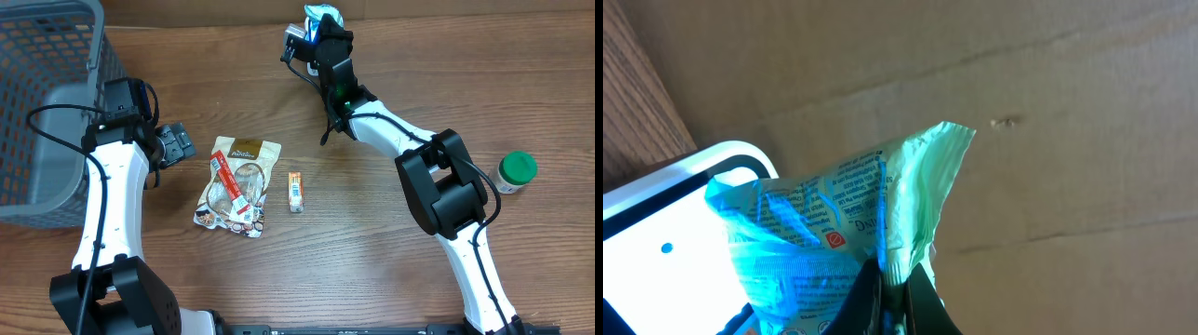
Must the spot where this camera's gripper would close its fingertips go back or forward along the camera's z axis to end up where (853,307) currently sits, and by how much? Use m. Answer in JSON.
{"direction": "back", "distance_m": 0.031}

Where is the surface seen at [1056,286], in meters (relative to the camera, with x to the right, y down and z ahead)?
(0.131, 0.100, 0.248)

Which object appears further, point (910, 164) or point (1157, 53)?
point (1157, 53)

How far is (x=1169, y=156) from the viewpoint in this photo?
0.20m

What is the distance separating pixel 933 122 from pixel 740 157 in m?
0.12

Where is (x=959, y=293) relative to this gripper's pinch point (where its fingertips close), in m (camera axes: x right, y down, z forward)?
(0.054, 0.075, 0.166)

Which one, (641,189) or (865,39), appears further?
(865,39)

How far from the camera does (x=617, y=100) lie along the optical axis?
181 mm

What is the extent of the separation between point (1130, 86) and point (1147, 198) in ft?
0.28

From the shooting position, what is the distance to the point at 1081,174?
0.21 metres

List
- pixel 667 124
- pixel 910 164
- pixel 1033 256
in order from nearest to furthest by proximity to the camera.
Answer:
pixel 910 164 → pixel 667 124 → pixel 1033 256

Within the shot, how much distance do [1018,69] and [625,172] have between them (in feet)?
0.82

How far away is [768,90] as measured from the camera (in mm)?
219

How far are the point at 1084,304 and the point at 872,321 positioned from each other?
260mm

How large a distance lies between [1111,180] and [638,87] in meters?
0.33

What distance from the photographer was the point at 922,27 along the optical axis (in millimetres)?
193

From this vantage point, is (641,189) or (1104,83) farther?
(1104,83)

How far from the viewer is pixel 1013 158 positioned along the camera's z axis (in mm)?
215

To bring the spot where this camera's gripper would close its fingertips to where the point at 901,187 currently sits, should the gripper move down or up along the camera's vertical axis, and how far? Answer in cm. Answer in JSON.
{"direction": "up", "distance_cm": 2.8}

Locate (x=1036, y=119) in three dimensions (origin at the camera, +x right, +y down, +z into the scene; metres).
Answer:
(0.094, -0.032, 0.204)

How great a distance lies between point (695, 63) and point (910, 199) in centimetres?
21.5

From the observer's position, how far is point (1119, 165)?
209 mm

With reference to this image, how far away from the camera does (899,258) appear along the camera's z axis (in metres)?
0.09

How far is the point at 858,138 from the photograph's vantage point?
0.733 ft

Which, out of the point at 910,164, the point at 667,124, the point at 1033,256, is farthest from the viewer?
the point at 1033,256

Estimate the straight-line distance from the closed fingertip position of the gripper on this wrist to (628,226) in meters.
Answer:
0.10

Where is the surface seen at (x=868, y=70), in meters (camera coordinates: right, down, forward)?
(-0.020, -0.065, 0.206)
